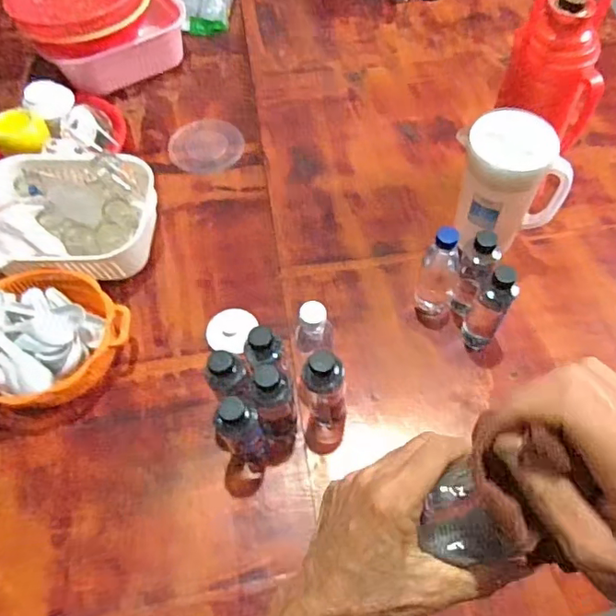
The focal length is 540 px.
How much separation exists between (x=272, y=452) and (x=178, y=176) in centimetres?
58.4

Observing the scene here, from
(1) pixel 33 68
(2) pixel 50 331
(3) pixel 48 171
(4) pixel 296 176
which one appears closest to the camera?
(2) pixel 50 331

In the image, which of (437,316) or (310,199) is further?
(310,199)

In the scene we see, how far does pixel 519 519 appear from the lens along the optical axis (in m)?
0.221

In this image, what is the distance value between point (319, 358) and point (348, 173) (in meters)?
0.510

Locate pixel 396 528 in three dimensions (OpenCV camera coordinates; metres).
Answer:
(0.044, 0.109, 0.262)

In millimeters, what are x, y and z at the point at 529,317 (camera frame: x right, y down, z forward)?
(375, 16, 874)

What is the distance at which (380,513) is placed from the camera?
26.3 cm

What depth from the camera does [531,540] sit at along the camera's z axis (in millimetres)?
218

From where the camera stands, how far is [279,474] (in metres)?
0.778

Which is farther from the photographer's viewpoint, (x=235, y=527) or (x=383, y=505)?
(x=235, y=527)

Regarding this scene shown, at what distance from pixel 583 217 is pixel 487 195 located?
30.6 centimetres

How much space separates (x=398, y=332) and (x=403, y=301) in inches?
2.30

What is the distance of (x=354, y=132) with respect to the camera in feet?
3.633

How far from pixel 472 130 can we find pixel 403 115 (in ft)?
1.285

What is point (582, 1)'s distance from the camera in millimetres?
715

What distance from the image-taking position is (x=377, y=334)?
0.868 metres

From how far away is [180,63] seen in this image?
1245 millimetres

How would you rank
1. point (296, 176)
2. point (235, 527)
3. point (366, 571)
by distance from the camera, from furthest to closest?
point (296, 176) > point (235, 527) > point (366, 571)

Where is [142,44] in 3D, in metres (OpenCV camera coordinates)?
(-0.340, -0.551, 1.195)

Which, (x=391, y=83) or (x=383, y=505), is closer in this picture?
(x=383, y=505)

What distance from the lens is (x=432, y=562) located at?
0.265 metres

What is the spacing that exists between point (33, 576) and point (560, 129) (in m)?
0.997
